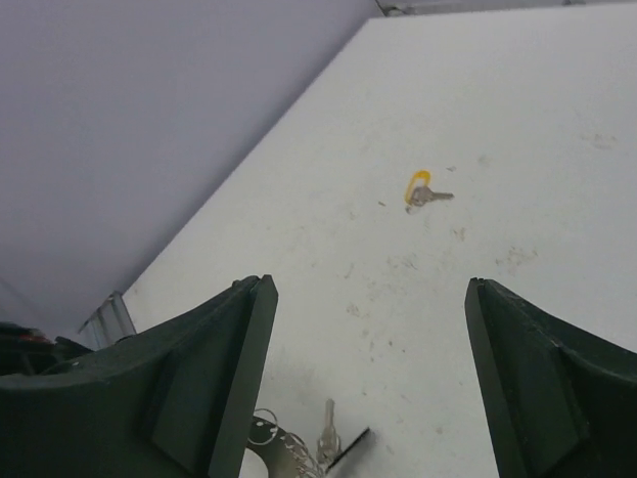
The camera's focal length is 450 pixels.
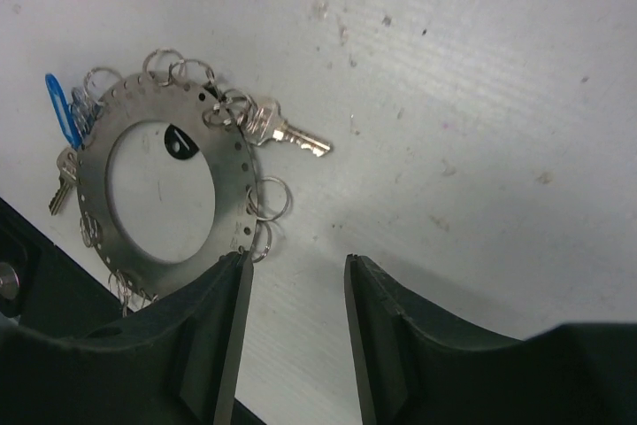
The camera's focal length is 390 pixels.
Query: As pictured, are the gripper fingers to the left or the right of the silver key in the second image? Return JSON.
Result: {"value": "right"}
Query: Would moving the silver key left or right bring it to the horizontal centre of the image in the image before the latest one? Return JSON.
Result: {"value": "left"}
